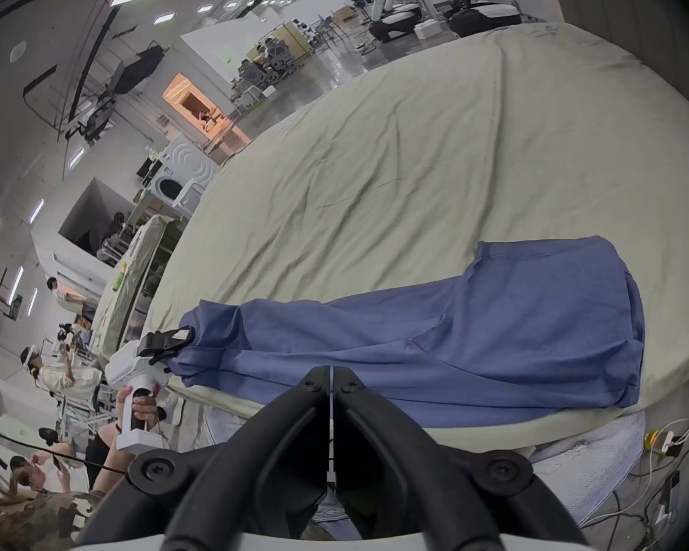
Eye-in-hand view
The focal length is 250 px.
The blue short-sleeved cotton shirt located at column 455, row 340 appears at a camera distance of 8 in.
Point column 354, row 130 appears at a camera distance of 22 in.
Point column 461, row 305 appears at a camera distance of 9 in.
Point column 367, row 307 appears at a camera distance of 12 in.
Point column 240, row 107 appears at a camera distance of 203 in.
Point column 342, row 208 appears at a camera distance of 17 in.
